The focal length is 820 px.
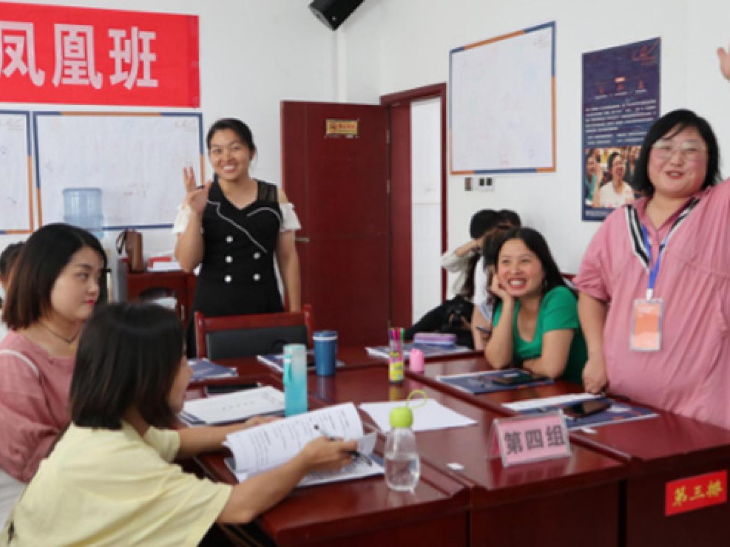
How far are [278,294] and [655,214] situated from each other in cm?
164

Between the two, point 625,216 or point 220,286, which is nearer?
point 625,216

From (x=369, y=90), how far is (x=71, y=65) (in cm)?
200

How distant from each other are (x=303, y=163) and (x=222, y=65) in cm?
92

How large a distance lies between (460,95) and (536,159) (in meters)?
0.81

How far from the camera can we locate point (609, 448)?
174cm

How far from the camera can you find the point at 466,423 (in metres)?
1.98

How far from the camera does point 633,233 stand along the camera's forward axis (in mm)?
2243

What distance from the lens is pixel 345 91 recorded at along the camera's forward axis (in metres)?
5.94

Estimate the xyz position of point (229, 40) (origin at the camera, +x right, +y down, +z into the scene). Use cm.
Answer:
(-94, -163, 573)

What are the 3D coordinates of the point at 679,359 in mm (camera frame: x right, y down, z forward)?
(827, 227, 2144)

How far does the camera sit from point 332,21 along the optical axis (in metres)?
5.88

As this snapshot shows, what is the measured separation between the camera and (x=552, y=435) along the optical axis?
1711 mm

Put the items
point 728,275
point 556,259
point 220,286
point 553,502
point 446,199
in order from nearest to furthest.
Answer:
1. point 553,502
2. point 728,275
3. point 220,286
4. point 556,259
5. point 446,199

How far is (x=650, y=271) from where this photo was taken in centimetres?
219

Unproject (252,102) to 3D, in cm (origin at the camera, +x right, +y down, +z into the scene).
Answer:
(-80, -121, 581)

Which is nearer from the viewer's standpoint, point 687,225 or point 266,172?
point 687,225

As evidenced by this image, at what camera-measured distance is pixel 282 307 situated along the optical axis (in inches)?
134

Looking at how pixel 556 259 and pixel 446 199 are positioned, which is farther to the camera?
pixel 446 199

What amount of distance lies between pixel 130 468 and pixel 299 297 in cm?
207

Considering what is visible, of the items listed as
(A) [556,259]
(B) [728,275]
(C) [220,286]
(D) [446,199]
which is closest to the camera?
(B) [728,275]

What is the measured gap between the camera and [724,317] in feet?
6.90

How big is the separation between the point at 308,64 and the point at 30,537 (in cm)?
495
